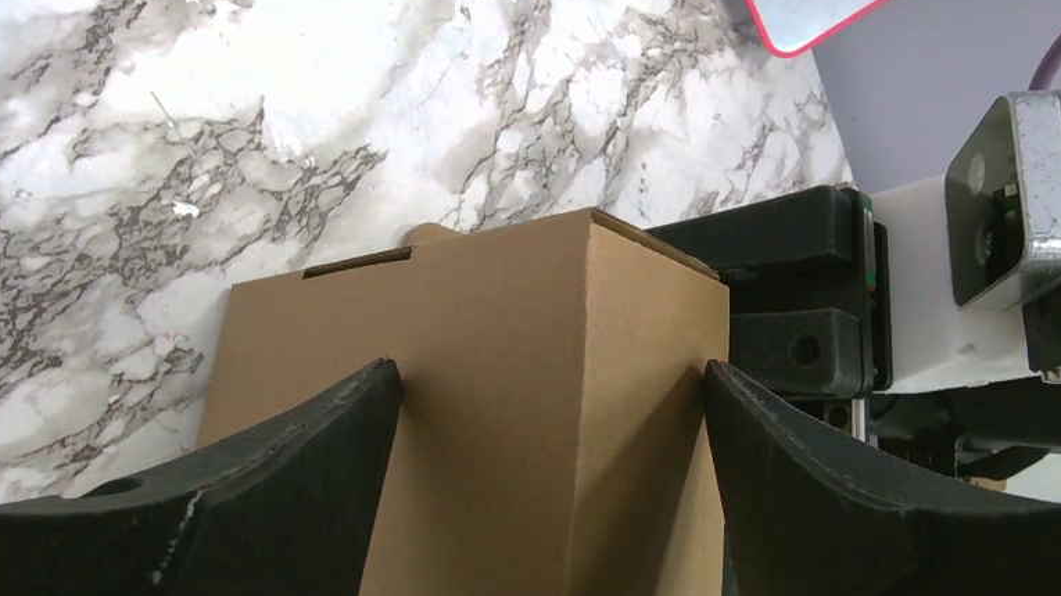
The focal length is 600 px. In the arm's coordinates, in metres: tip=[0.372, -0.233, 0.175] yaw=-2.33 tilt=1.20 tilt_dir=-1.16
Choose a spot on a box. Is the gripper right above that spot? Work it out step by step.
Box: at (547, 322)
Going straight down, the gripper lands at: (550, 374)
Gap right in the image ≈ -0.019 m
Gap up in the image ≈ 0.010 m
Image right, in the arm's axes = (cos(yaw), sin(yaw)) = (cos(-2.33), sin(-2.33)) = (-0.688, -0.725)
Image up, in the arm's axes = (-sin(yaw), cos(yaw)) = (0.725, -0.688)
Move = gap right · image right + gap up · image up = -0.019 · (-0.688, -0.725) + 0.010 · (0.725, -0.688) = (0.020, 0.007) m
Goal = tip + move = (0.372, -0.233) + (0.020, 0.007) = (0.392, -0.226) m
Length of the move = √(0.020² + 0.007²) = 0.021 m
Lined up (within 0.02 m)? 0.021 ≥ 0.02, so no
